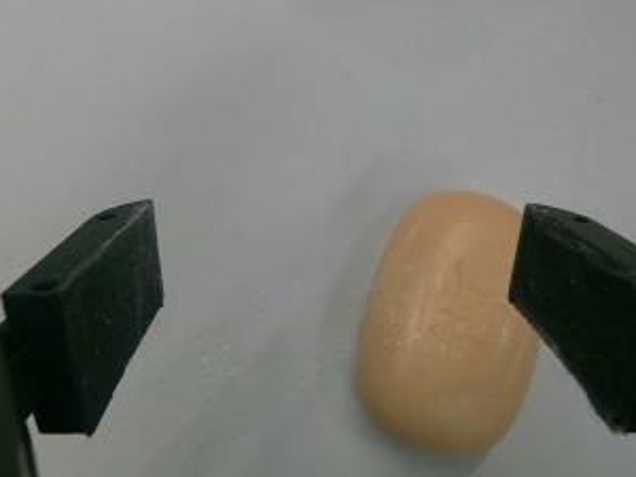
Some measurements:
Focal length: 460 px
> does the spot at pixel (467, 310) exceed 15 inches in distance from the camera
no
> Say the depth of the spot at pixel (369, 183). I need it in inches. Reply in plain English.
In this image, the depth of the spot at pixel (369, 183) is roughly 7.6 inches.
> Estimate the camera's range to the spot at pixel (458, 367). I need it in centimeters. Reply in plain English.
From the lens, the spot at pixel (458, 367) is about 14.4 centimeters away.
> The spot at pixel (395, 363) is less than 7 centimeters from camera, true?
no
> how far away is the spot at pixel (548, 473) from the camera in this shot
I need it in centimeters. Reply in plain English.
The camera sees the spot at pixel (548, 473) at a depth of 15.9 centimeters.
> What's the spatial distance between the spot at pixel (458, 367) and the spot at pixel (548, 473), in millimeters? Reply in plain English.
The spot at pixel (458, 367) and the spot at pixel (548, 473) are 56 millimeters apart.
